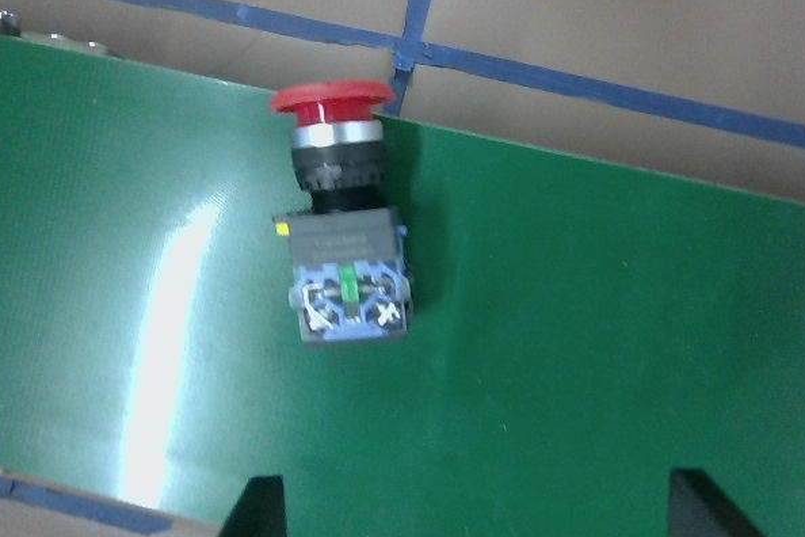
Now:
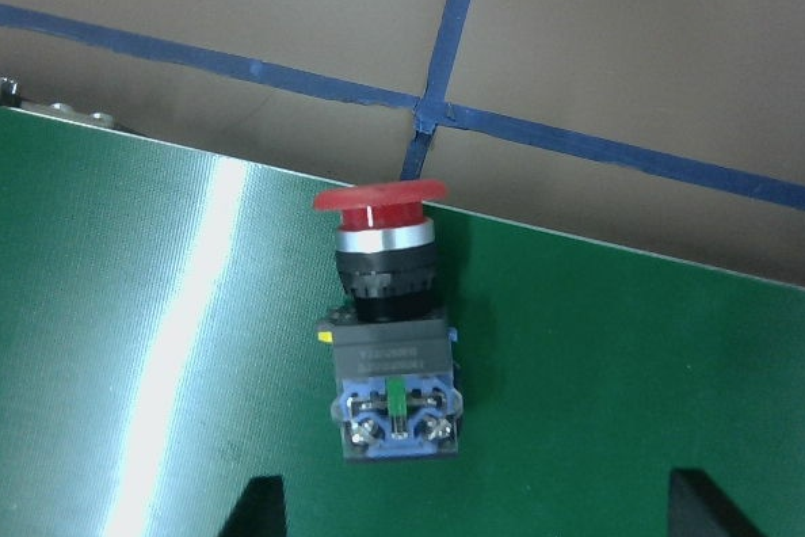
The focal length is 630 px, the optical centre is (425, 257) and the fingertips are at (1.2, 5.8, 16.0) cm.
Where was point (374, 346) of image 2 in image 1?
[327, 235]
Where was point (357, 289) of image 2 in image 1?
[310, 182]
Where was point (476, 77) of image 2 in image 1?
[451, 18]
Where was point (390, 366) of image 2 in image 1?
[342, 254]
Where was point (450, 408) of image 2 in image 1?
[398, 294]
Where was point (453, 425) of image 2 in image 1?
[401, 309]
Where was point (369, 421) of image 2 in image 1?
[324, 307]
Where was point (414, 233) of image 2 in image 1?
[362, 129]
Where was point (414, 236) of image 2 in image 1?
[362, 132]
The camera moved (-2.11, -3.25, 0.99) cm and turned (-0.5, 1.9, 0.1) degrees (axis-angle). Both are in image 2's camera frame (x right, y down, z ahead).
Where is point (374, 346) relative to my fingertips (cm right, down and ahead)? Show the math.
Same point in image 1: (327, 235)
Lens distortion: small
Corrected for the turn = (327, 235) rotated by (0.5, -1.9, -0.1) degrees = (305, 230)
Parallax in y = 230 - 346 = -116 px
Pixels from centre = 230 - 257 = -27 px
Depth = (focal length · move down - pixels from centre · move ahead) / parallax = (630 · (-3.25) - (-27) · 0.99) / (-116) = (-2047.5 - (-26.73)) / (-116) = -2020.77 / (-116) = 17.4 cm
Right of the camera = (x - centre x) · depth / focal length = (374 - 425) · 17.4 / 630 = -1.4 cm
Down from the camera = (y - centre y) · depth / focal length = (346 - 257) · 17.4 / 630 = 2.5 cm
Offset = (right, down, depth) - fingertips = (-1.4, 2.5, 17.4) - (1.2, 5.8, 16.0) = (-2.6, -3.3, 1.4) cm
Would the fingertips close on that exact spot? no
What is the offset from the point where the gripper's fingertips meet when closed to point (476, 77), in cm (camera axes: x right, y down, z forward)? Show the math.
Same point in image 1: (451, 18)
Lens distortion: small
Corrected for the turn = (451, 18) rotated by (0.5, -1.9, -0.1) degrees = (430, 12)
Parallax in y = 12 - 77 = -65 px
Pixels from centre = 12 - 257 = -245 px
Depth = (focal length · move down - pixels from centre · move ahead) / parallax = (630 · (-3.25) - (-245) · 0.99) / (-65) = (-2047.5 - (-242.55)) / (-65) = -1804.95 / (-65) = 27.8 cm
Right of the camera = (x - centre x) · depth / focal length = (476 - 425) · 27.8 / 630 = 2.3 cm
Down from the camera = (y - centre y) · depth / focal length = (77 - 257) · 27.8 / 630 = -7.9 cm
Offset = (right, down, depth) - fingertips = (2.3, -7.9, 27.8) - (1.2, 5.8, 16.0) = (1.1, -13.7, 11.8) cm
Would the fingertips close on that exact spot? no
